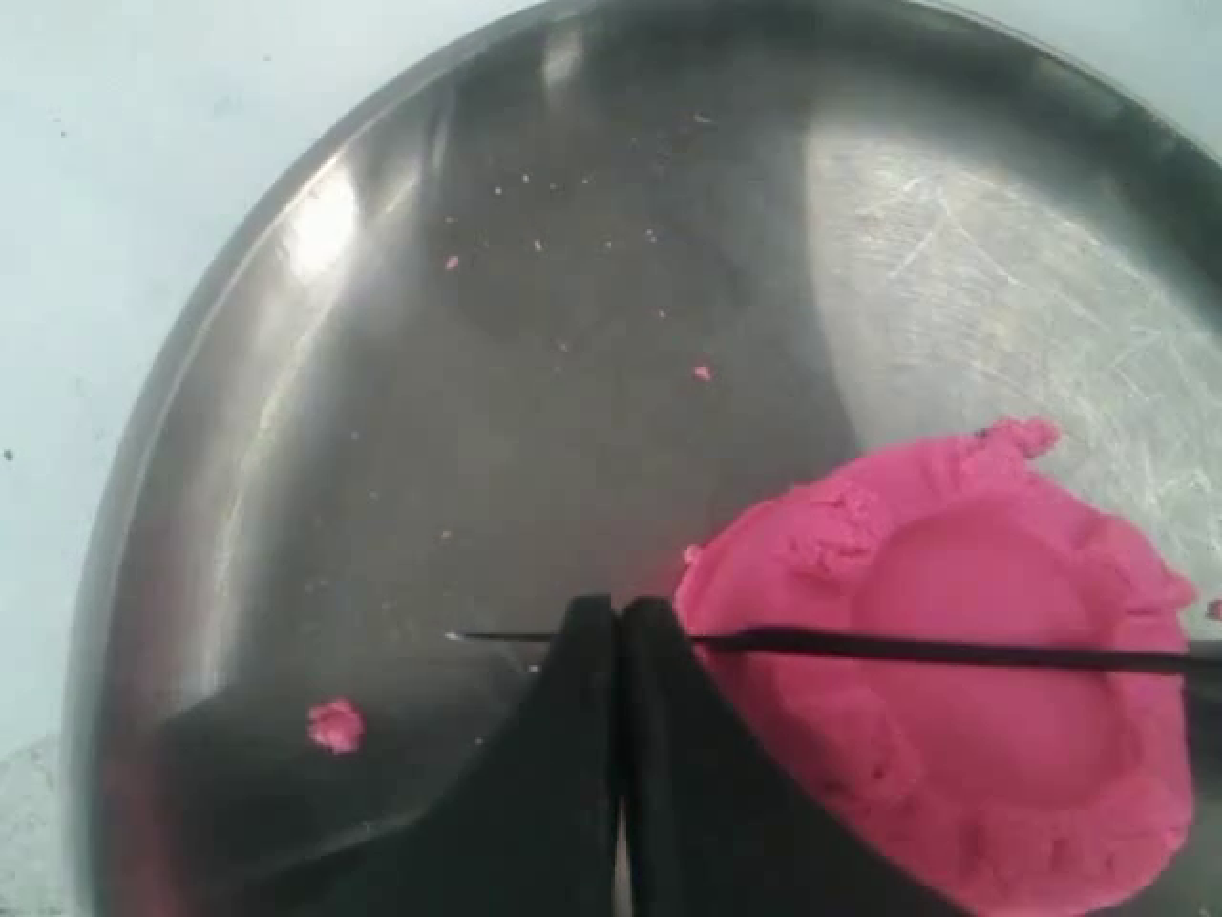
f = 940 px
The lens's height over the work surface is 14 cm.
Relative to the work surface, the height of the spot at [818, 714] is 3 cm.
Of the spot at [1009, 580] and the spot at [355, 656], the spot at [1009, 580] is higher.
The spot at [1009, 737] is 3 cm above the work surface.
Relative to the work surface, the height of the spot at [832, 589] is 3 cm.
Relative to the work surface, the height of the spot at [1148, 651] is 4 cm.
